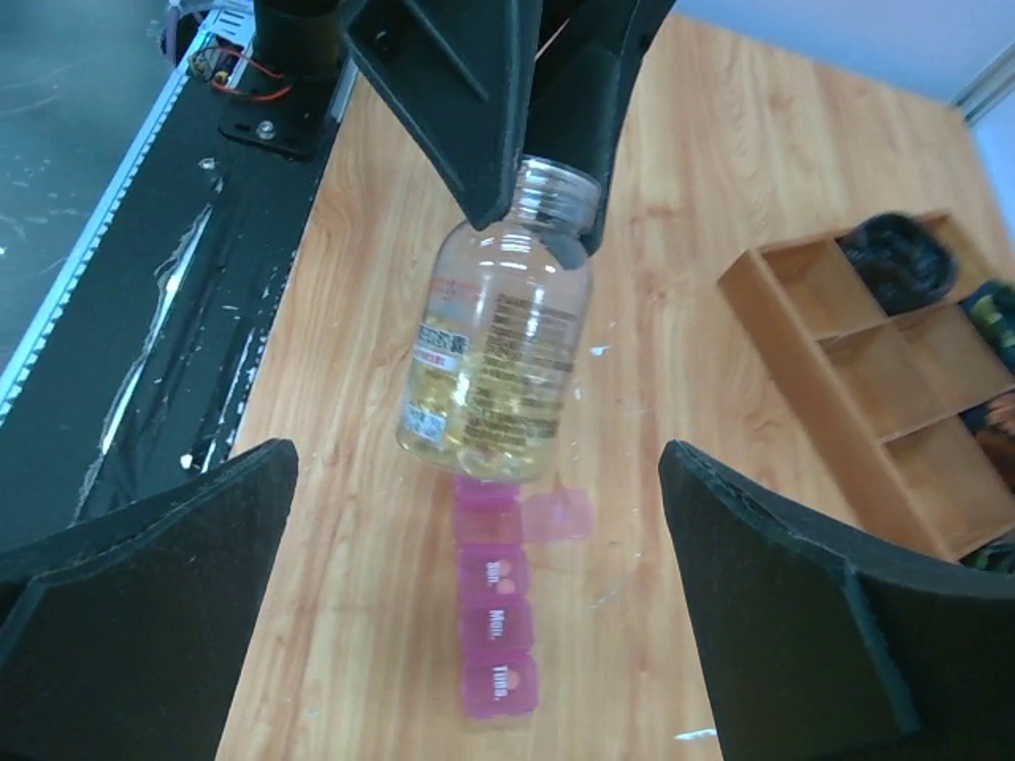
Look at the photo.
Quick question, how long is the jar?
around 3.7 inches
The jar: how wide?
around 1.9 inches
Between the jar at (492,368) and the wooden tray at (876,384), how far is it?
around 17.8 inches
